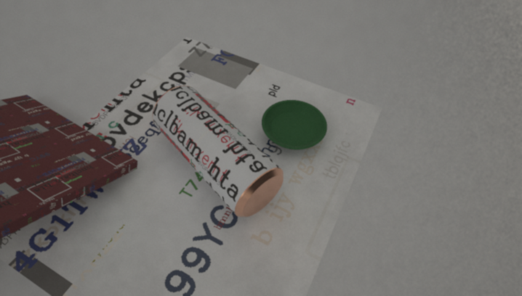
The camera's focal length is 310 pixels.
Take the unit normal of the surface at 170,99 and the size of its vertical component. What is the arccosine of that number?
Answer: 17 deg
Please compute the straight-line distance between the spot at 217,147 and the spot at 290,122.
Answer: 11.1 centimetres
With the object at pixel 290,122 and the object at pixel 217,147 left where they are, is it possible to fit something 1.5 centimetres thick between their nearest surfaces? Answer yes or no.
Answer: yes
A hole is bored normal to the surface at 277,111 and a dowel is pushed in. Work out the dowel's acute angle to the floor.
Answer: 48 deg
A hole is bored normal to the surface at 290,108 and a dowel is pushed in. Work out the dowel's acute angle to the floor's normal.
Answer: 40 deg
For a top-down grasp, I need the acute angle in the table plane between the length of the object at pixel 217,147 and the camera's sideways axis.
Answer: 48 deg
